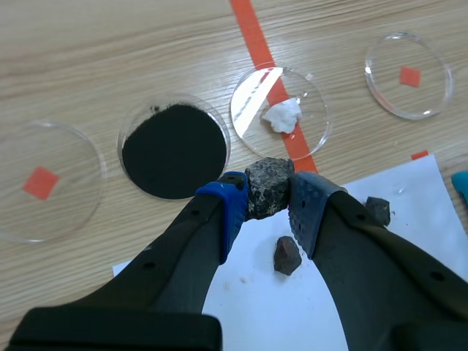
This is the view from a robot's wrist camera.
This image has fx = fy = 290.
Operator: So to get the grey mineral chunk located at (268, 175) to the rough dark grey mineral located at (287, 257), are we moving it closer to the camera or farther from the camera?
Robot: farther
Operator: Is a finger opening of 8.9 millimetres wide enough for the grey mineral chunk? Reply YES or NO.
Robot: NO.
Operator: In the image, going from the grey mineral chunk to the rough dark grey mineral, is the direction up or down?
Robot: down
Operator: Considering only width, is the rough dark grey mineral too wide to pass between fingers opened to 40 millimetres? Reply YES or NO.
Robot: NO.
